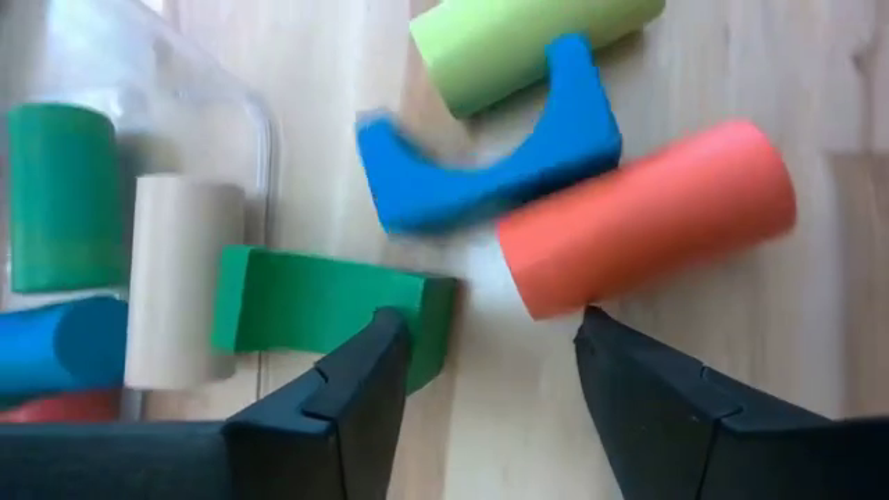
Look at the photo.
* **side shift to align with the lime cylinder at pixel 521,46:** right by 0.5 centimetres
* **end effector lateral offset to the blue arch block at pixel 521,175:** right by 0.4 centimetres
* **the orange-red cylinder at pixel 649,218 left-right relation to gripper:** right
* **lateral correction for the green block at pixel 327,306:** left
